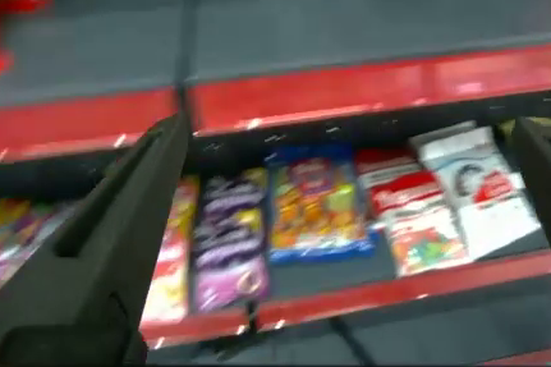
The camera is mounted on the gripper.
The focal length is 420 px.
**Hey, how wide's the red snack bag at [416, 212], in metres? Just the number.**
0.114

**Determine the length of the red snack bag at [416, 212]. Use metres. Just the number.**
0.162

